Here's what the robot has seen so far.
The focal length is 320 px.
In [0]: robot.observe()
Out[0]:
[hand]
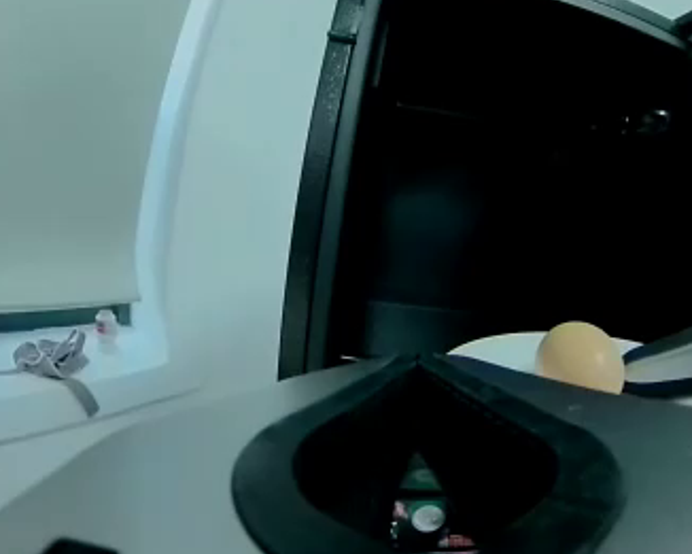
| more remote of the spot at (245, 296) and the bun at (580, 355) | the spot at (245, 296) |
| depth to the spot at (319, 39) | 33.6 inches |
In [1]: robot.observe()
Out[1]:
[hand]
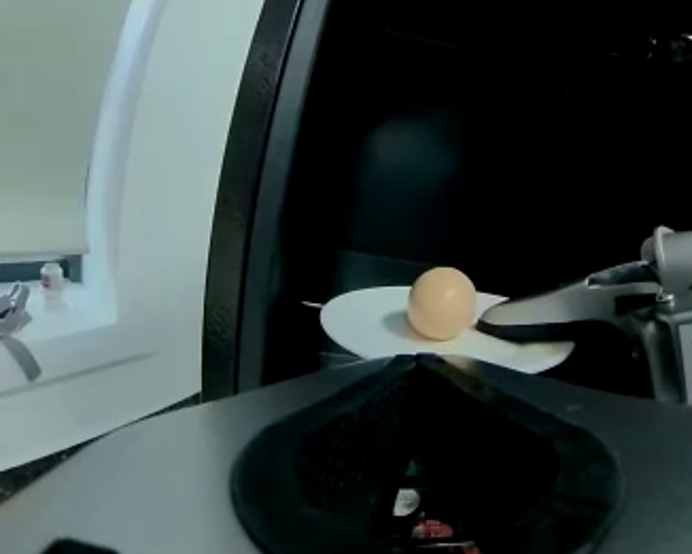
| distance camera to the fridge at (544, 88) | 12.9 inches |
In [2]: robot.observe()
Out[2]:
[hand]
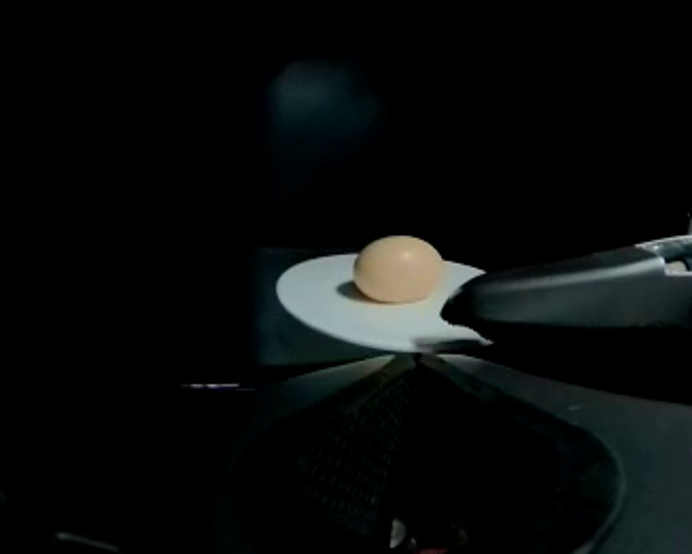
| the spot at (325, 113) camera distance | 12.0 inches |
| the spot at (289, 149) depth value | 12.4 inches |
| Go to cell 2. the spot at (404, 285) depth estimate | 7.2 inches |
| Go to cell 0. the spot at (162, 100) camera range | 27.6 inches |
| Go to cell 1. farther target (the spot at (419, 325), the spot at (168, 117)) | the spot at (168, 117) |
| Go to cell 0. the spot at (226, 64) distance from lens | 26.4 inches |
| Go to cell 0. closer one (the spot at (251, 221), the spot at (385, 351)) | the spot at (385, 351) |
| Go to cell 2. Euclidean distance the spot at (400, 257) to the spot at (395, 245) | 0.4 inches |
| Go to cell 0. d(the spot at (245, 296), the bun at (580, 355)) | 34.2 inches |
